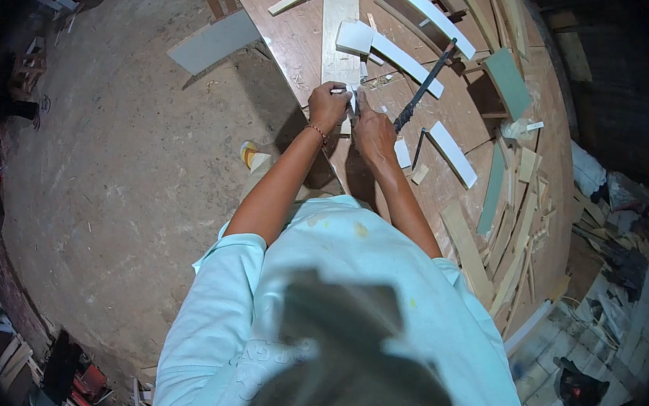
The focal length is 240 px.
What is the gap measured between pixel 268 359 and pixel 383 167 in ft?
0.918

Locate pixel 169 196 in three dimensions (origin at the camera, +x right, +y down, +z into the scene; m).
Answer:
(-0.880, -0.053, 1.132)

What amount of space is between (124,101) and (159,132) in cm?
38.8

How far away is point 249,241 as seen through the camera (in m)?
0.246

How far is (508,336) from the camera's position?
2.789ft

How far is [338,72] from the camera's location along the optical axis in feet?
1.399

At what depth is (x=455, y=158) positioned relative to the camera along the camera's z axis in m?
0.514

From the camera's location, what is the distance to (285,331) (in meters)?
0.164

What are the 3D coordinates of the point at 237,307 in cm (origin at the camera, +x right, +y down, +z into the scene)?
(-7.7, 9.0, 18.2)

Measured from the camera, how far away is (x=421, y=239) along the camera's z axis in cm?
32.7

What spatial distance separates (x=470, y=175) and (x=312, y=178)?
799 millimetres

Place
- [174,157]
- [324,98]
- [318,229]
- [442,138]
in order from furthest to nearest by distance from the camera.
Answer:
[174,157]
[442,138]
[324,98]
[318,229]

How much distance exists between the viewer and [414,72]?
1.476 ft

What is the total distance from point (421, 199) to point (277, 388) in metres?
0.514

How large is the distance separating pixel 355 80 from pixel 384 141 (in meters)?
0.192

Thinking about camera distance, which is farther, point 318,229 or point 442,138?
point 442,138

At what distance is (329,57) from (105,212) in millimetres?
1624

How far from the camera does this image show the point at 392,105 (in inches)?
18.78

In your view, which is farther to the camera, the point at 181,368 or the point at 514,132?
the point at 514,132

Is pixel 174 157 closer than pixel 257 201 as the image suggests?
No

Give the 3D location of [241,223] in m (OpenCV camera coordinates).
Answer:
(-0.103, 0.024, 0.278)

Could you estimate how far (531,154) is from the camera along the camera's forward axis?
0.577 meters

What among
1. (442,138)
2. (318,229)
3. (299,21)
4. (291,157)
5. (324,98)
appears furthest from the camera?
(442,138)
